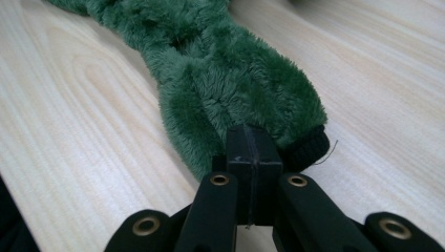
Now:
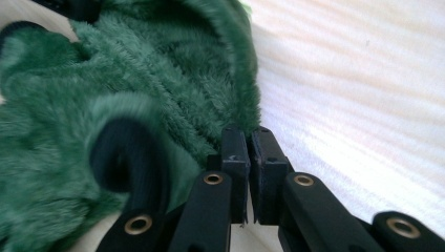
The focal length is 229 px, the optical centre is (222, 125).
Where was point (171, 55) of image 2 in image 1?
out of view
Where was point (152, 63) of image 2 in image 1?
out of view
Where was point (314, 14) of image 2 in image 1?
out of view
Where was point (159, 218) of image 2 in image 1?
on the gripper
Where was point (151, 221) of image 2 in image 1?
on the gripper
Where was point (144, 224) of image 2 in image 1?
on the gripper
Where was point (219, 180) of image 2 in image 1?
on the gripper
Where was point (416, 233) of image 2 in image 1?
on the gripper
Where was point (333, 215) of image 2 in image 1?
on the gripper
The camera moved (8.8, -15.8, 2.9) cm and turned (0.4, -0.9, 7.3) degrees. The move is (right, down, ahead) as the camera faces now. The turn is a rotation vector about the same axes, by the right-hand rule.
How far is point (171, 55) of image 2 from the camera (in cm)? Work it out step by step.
Match in image 1: out of view, so can't triangulate
Depth ≈ 13.3 cm
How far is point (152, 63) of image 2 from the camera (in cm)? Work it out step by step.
Match in image 1: out of view, so can't triangulate
Depth ≈ 12.9 cm
